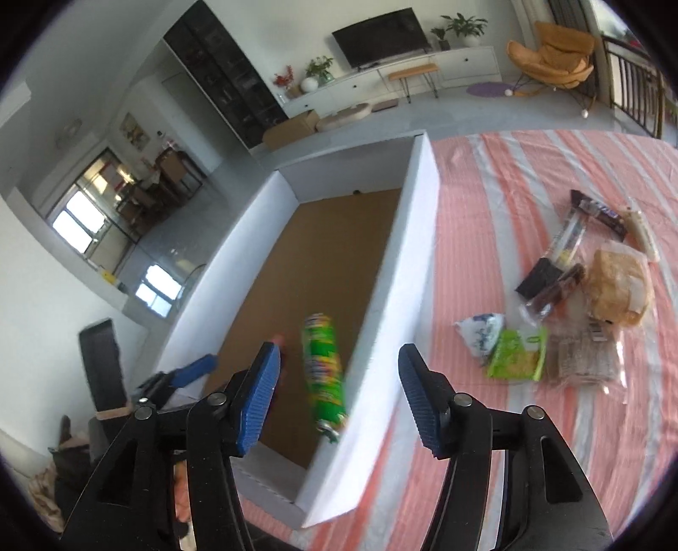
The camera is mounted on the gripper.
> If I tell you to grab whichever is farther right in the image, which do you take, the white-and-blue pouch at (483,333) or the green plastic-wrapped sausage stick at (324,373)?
the white-and-blue pouch
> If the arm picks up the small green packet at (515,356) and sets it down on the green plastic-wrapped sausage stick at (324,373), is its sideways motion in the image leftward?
yes
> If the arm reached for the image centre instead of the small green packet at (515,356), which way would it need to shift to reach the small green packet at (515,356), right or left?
right
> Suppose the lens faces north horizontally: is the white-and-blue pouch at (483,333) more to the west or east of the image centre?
east
